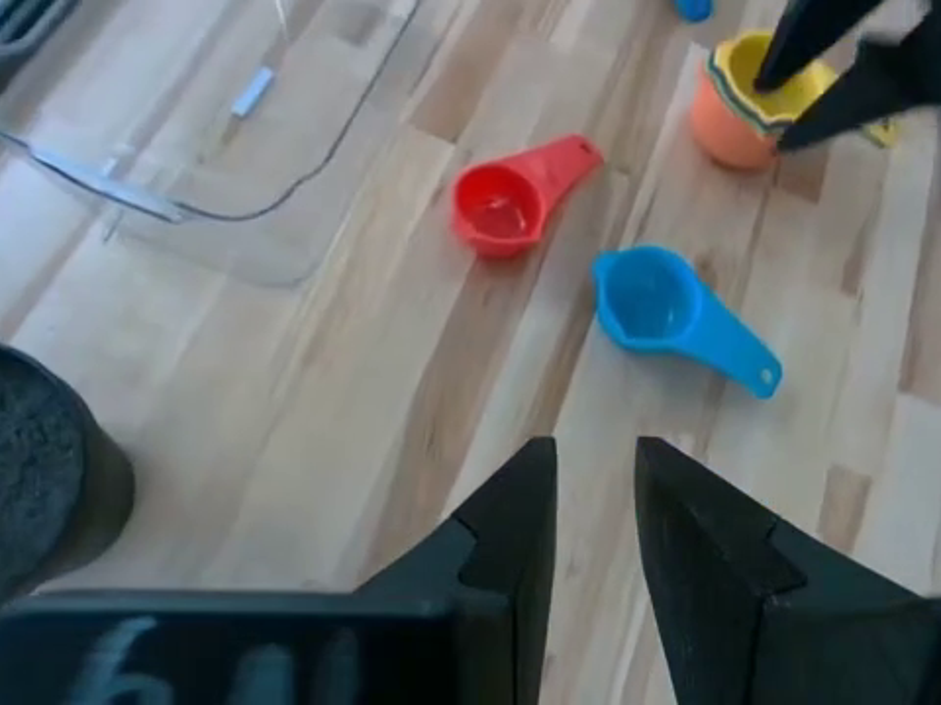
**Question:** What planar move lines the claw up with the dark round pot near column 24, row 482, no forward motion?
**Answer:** Left 23.4 centimetres / down 8.7 centimetres

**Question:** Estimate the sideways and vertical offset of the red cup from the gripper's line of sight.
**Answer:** Left 3.3 centimetres / up 1.7 centimetres

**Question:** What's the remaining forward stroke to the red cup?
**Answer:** 34.1 centimetres

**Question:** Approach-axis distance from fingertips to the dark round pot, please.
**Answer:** 13.7 centimetres

